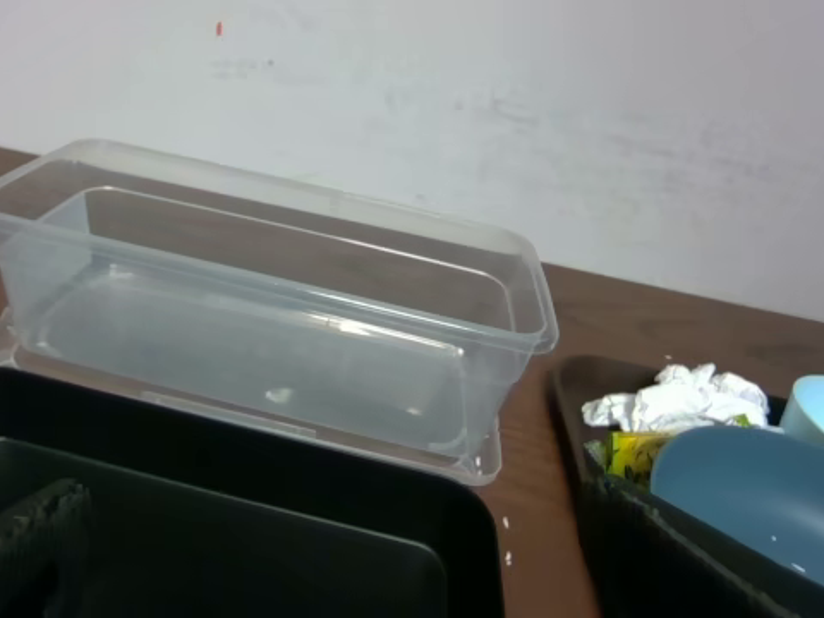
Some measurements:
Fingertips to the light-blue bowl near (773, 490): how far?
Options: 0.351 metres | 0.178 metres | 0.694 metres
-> 0.351 metres
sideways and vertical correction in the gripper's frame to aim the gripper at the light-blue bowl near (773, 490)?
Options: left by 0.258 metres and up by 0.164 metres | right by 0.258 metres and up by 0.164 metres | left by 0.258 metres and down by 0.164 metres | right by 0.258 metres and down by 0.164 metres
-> right by 0.258 metres and down by 0.164 metres
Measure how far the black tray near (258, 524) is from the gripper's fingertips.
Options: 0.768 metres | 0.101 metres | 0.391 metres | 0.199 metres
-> 0.199 metres
